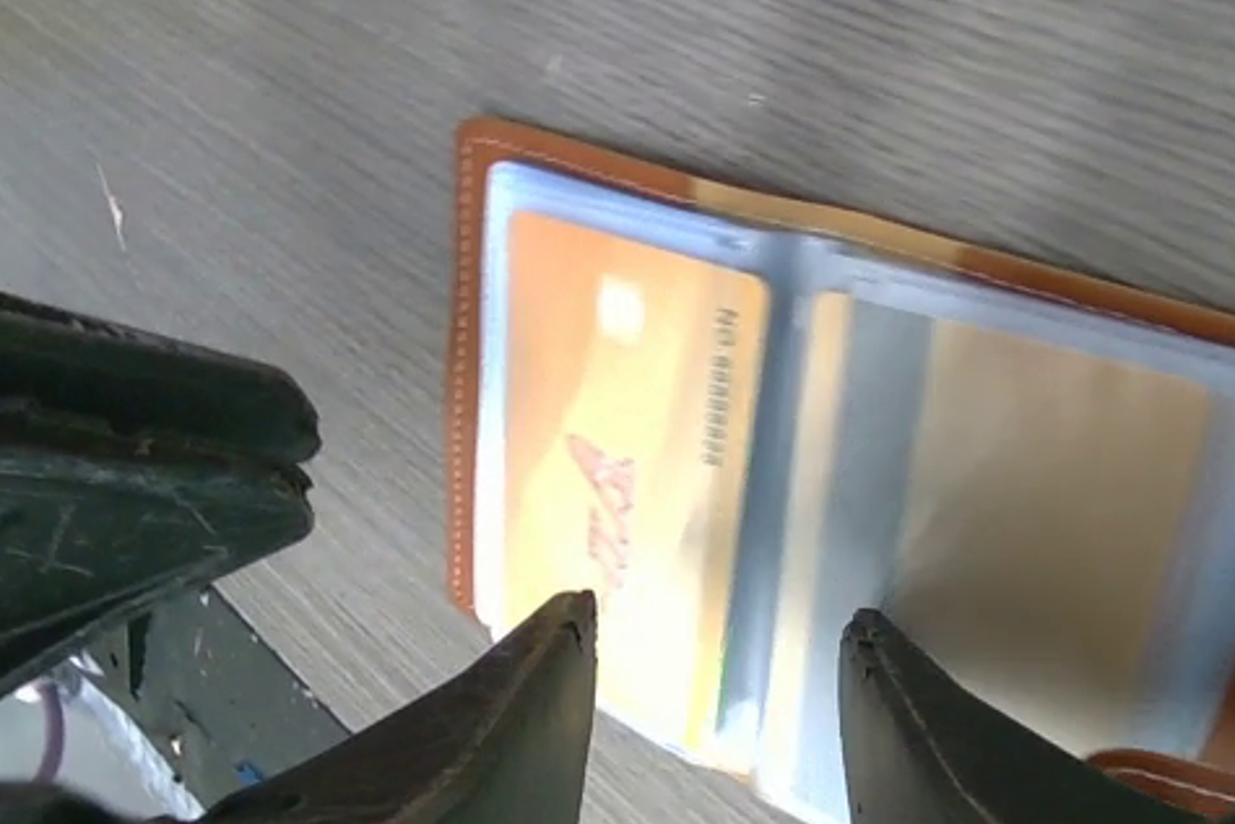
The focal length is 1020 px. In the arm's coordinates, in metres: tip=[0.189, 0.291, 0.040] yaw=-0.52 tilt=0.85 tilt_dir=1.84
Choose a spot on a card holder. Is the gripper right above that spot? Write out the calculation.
Card holder: pixel (742, 412)
Going straight down, the gripper lands at: (773, 593)
Gap right in the image ≈ -0.005 m
Gap up in the image ≈ 0.028 m
Image right, in the arm's axes = (cos(yaw), sin(yaw)) = (cos(-0.52), sin(-0.52)) = (0.868, -0.497)
Image up, in the arm's axes = (-sin(yaw), cos(yaw)) = (0.497, 0.868)
Move = gap right · image right + gap up · image up = -0.005 · (0.868, -0.497) + 0.028 · (0.497, 0.868) = (0.010, 0.027) m
Goal = tip + move = (0.189, 0.291) + (0.010, 0.027) = (0.199, 0.318) m
Distance to move = √(0.010² + 0.027²) = 0.029 m
Lined up (within 0.02 m)? 0.029 ≥ 0.02, so no
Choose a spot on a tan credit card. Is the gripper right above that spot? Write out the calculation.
Tan credit card: pixel (633, 334)
Going straight down, the gripper lands at: (773, 593)
Gap right in the image ≈ -0.026 m
Gap up in the image ≈ 0.038 m
Image right, in the arm's axes = (cos(yaw), sin(yaw)) = (cos(-0.52), sin(-0.52)) = (0.868, -0.497)
Image up, in the arm's axes = (-sin(yaw), cos(yaw)) = (0.497, 0.868)
Move = gap right · image right + gap up · image up = -0.026 · (0.868, -0.497) + 0.038 · (0.497, 0.868) = (-0.004, 0.046) m
Goal = tip + move = (0.189, 0.291) + (-0.004, 0.046) = (0.185, 0.337) m
Distance to move = √((-0.004)² + 0.046²) = 0.046 m
Lined up (within 0.02 m)? 0.046 ≥ 0.02, so no
